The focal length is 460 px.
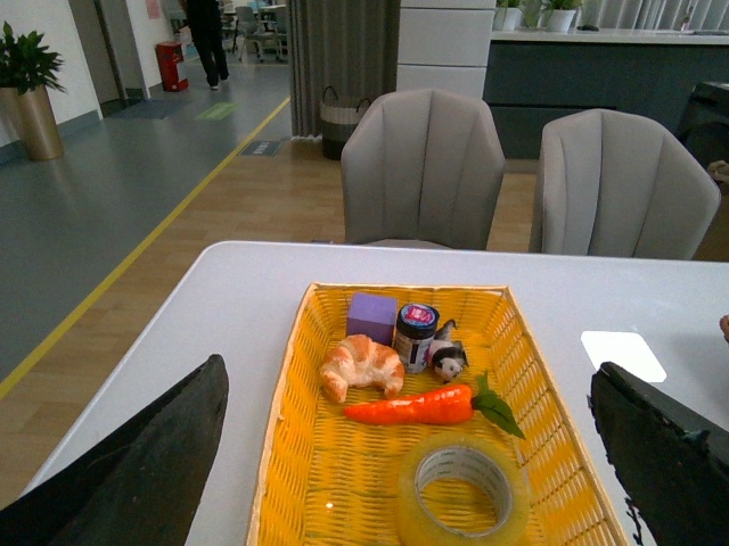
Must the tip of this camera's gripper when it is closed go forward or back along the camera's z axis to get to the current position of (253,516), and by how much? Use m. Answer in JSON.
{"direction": "forward", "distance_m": 0.238}

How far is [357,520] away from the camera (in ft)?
1.323

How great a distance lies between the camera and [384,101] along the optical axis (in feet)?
4.153

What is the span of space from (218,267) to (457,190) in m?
0.782

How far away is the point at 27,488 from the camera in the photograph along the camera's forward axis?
44.4 cm

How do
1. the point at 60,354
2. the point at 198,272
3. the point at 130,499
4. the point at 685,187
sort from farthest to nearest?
the point at 60,354
the point at 685,187
the point at 198,272
the point at 130,499

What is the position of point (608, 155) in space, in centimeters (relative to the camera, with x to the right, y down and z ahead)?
(62.6, -31.5, 114.9)

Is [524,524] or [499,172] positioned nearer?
[524,524]

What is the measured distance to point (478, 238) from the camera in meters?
1.341

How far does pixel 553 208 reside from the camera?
3.556ft

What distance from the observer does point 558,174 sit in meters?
1.094

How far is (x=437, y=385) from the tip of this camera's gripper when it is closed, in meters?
0.463

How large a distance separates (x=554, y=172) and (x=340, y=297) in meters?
0.738

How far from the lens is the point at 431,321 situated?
52.0cm

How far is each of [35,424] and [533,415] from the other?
5.139ft

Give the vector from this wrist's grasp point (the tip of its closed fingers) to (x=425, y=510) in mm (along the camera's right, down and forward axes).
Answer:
(41, 166, 264)

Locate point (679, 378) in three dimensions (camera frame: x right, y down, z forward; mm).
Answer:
(411, 130, 585)

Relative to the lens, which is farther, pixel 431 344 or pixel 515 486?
pixel 431 344

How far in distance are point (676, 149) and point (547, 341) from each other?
82.6 centimetres

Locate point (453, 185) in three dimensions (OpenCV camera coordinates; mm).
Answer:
(264, -270, 1324)

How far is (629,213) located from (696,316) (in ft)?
1.901

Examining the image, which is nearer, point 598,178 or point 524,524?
point 524,524

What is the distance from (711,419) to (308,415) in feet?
1.536

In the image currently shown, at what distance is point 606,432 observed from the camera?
0.310ft

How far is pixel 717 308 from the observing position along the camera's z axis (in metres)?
0.718

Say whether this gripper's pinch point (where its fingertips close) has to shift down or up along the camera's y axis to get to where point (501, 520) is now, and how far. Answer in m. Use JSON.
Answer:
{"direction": "down", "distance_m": 0.174}

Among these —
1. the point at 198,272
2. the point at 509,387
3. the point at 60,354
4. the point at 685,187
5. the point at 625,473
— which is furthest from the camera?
the point at 60,354
